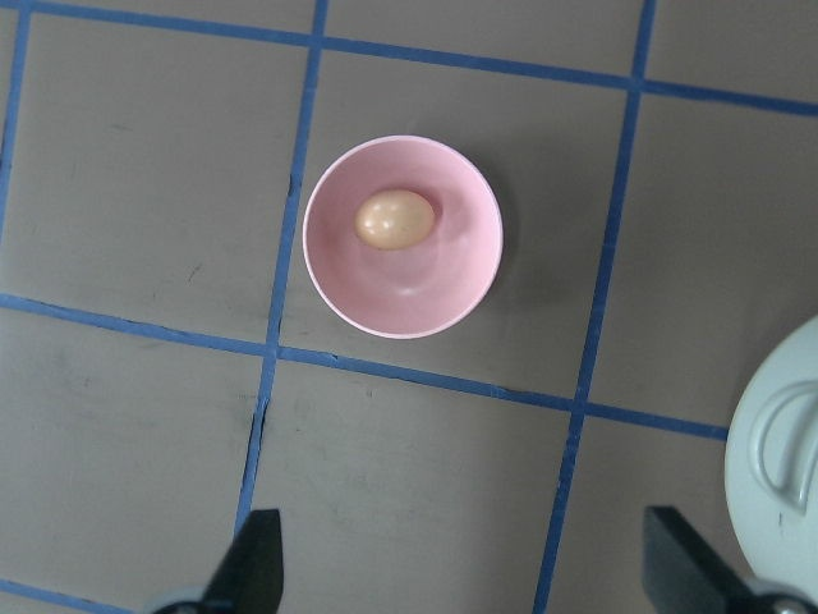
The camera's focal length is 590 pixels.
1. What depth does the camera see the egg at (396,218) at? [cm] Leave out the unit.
41.6
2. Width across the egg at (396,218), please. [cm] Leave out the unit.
5.6
